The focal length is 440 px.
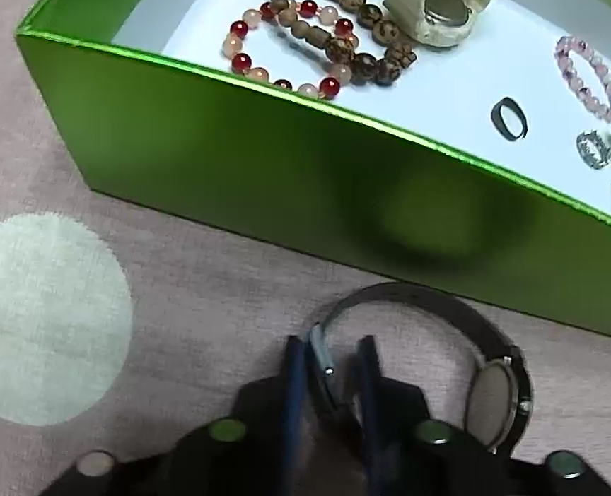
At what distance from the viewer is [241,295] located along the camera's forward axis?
133mm

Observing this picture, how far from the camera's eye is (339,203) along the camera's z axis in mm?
102

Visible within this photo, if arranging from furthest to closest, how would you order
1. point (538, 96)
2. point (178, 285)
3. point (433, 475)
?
point (538, 96)
point (178, 285)
point (433, 475)

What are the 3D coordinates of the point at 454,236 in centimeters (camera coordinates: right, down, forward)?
(3.7, -0.3, 10.3)

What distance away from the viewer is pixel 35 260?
12.1cm

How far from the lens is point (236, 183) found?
105mm

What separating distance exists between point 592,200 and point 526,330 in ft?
0.273

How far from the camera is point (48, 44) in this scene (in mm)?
67

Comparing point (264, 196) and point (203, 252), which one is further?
point (203, 252)

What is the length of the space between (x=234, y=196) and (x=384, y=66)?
9.5cm

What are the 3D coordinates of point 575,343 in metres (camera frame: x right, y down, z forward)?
(0.111, 0.041, 0.152)

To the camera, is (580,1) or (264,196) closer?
(264,196)

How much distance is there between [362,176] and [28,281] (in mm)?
108

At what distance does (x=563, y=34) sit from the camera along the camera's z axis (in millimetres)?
220

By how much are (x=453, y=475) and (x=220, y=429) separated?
0.045 metres

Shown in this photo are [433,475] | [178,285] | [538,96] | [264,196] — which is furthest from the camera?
[538,96]

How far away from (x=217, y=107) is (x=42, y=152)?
96 mm

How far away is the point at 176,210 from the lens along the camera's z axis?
131 mm

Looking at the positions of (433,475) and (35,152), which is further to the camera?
(35,152)

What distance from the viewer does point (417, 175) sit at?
83 millimetres

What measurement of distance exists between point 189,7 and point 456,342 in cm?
17.1

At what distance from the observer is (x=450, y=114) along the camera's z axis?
0.567 ft

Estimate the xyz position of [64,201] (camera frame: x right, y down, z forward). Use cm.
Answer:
(-8.1, -1.5, 13.0)
